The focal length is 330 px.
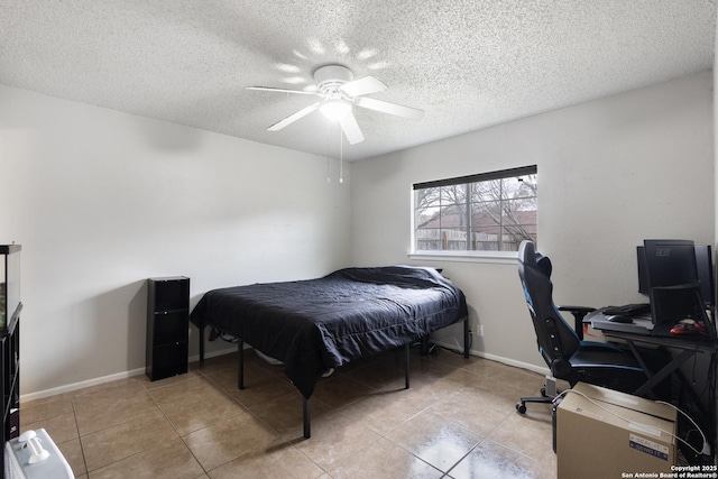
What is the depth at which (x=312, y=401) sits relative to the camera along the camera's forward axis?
2576 millimetres

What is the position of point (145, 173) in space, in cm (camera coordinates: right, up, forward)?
(-203, 63, 316)

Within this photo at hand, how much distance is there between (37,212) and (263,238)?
77.4 inches

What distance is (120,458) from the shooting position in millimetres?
1882

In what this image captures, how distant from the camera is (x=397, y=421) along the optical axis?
2275 mm

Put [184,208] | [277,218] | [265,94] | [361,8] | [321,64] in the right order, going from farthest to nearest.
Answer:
[277,218], [184,208], [265,94], [321,64], [361,8]

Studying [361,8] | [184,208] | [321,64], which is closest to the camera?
[361,8]

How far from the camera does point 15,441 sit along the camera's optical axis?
131 centimetres

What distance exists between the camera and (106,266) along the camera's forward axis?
9.68 ft

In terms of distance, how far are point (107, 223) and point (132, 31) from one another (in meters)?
1.76

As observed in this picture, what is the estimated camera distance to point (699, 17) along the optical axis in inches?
70.4

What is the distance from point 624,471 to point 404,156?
3.58 m

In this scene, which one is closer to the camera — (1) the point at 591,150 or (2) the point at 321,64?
(2) the point at 321,64

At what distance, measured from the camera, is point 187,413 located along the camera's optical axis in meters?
2.38

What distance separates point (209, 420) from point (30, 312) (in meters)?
1.69

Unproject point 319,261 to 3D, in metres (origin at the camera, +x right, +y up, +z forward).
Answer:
(-0.55, -0.31, 4.61)

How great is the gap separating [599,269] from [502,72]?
5.89 ft

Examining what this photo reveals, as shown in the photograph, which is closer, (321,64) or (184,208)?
(321,64)

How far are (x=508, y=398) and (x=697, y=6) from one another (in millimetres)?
2653

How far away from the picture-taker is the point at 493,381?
289 cm

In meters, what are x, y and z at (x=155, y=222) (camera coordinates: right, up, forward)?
(-1.98, 0.16, 3.22)

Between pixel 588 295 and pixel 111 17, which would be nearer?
pixel 111 17

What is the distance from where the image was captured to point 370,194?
15.5 ft
